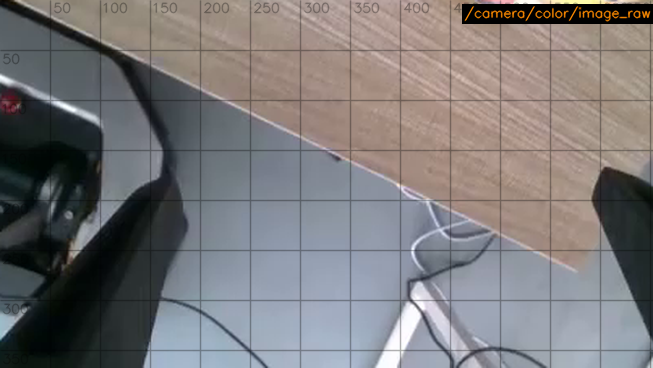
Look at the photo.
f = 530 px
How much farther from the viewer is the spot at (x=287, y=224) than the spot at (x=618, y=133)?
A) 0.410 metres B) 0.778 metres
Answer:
B
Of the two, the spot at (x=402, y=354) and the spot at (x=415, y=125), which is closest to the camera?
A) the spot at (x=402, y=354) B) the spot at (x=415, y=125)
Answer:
B
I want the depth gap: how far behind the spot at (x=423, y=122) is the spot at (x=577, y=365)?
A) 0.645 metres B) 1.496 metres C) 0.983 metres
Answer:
C
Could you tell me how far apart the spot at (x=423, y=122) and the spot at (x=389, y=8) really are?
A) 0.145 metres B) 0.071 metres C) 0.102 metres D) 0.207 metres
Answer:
B
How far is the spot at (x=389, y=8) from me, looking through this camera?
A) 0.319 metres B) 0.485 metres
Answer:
A
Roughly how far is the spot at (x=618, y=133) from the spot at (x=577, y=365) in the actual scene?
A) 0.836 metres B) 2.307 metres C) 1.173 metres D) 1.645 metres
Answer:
C
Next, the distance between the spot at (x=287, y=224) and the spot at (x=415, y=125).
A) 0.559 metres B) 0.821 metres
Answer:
B
